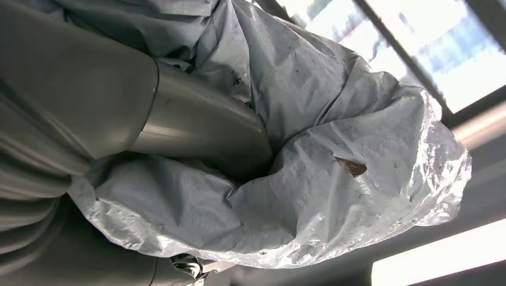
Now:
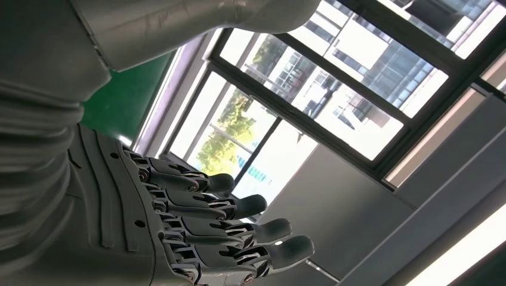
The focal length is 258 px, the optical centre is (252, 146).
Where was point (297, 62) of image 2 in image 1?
[350, 16]
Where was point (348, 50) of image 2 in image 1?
[412, 15]
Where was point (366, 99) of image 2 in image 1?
[413, 76]
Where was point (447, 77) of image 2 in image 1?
out of view
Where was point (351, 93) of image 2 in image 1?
[398, 67]
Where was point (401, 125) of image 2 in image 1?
[440, 114]
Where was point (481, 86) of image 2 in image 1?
out of view
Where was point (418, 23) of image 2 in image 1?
out of view
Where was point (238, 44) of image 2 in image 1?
out of view
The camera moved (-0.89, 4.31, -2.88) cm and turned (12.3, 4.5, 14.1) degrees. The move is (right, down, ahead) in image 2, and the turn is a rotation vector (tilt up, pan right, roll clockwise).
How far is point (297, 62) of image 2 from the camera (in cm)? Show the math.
Same point in image 1: (350, 16)
Lens distortion: small
With the camera's turn undone = (350, 16) rotated by (-12.3, -4.5, -14.1) degrees = (296, 66)
Parallax in y = 66 - 62 = 4 px, too small to triangulate
Depth by eye ≈ 261.3 cm
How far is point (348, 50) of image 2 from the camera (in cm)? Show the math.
Same point in image 1: (412, 15)
Lens distortion: small
With the camera's turn undone = (412, 15) rotated by (-12.3, -4.5, -14.1) degrees = (347, 54)
Parallax in y = 54 - 50 = 4 px, too small to triangulate
Depth by eye ≈ 249.4 cm
